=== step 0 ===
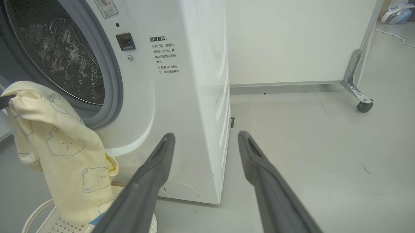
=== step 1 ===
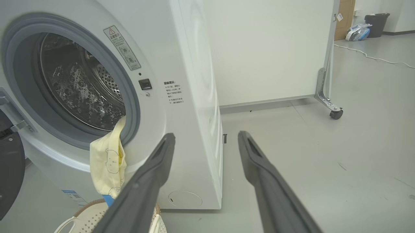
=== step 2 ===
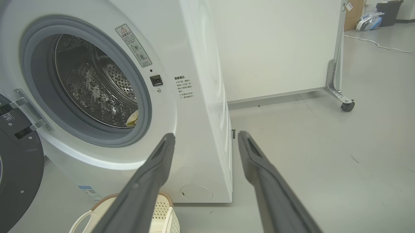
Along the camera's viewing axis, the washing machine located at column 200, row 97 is 32.2 cm out.
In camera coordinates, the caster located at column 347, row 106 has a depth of 79.7 cm.
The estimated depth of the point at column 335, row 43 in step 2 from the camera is 79.1 cm.
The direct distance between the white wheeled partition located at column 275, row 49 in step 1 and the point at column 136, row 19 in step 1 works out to 76.2 cm.
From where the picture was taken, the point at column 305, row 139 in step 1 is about 75.5 cm away.
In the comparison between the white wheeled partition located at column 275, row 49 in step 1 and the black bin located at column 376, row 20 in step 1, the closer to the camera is the white wheeled partition.
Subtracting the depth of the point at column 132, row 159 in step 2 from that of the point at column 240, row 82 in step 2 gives 44.4 cm.
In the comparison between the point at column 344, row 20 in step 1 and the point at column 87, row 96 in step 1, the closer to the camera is the point at column 87, row 96 in step 1.
